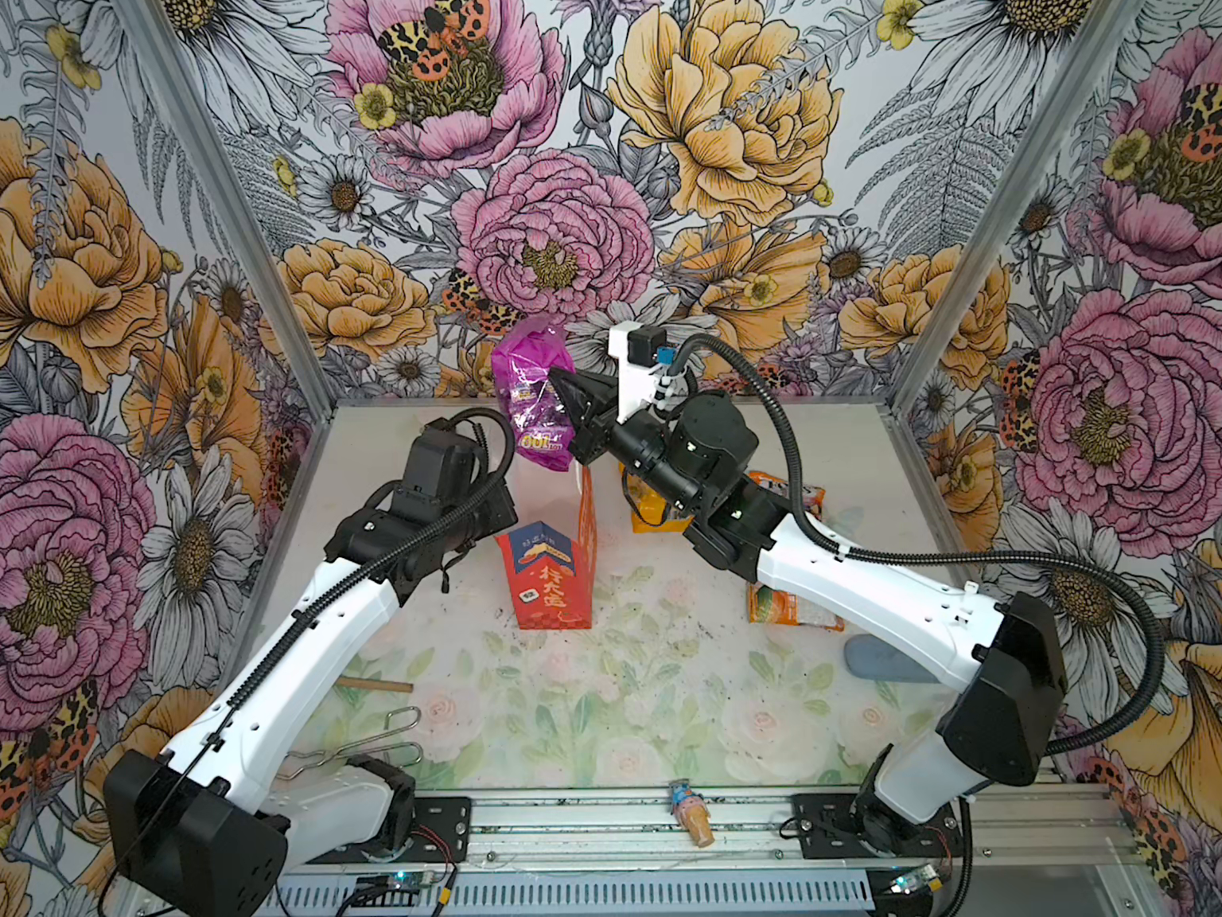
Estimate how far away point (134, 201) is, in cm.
75.2
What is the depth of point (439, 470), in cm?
56.4
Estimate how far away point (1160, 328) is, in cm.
71.3
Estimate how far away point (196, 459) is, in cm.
87.1
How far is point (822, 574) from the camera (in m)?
0.51
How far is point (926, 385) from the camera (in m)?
1.20
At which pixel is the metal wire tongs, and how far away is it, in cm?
(343, 751), 81.4 cm
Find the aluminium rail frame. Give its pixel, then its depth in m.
(721, 852), 0.748 m
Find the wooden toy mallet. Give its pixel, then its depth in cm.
(344, 682), 86.3 cm
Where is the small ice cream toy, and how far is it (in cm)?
(692, 811), 74.4 cm
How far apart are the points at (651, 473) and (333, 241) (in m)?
0.74
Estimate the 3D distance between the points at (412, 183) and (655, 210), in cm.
38.2
